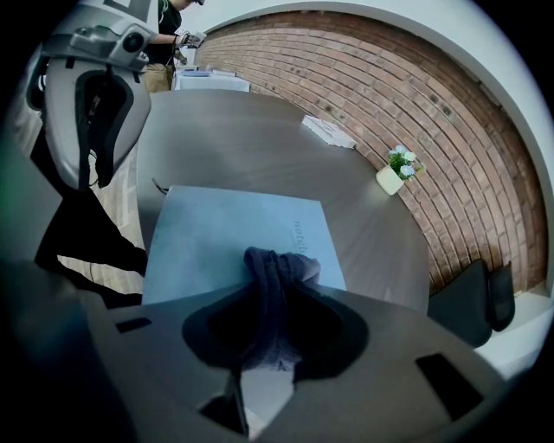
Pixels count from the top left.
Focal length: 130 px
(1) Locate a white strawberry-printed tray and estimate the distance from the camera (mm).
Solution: This photo doesn't show any white strawberry-printed tray.
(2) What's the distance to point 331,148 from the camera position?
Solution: About 414 millimetres from the camera.
